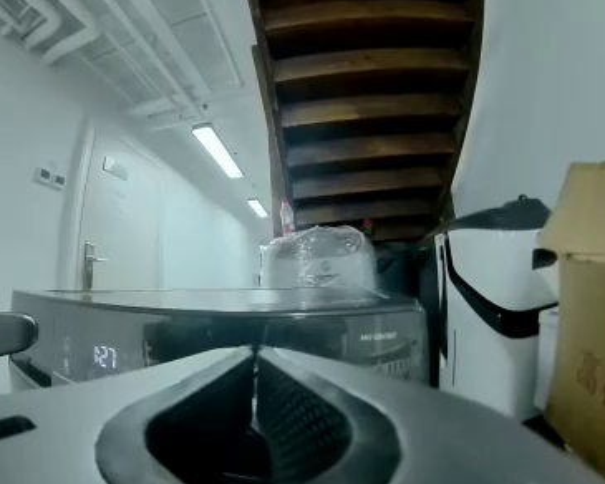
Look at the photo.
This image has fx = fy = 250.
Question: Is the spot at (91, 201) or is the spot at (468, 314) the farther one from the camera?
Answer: spot at (91, 201)

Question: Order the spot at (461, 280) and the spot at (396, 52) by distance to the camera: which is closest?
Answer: spot at (461, 280)

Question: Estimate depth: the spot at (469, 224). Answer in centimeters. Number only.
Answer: 97.9

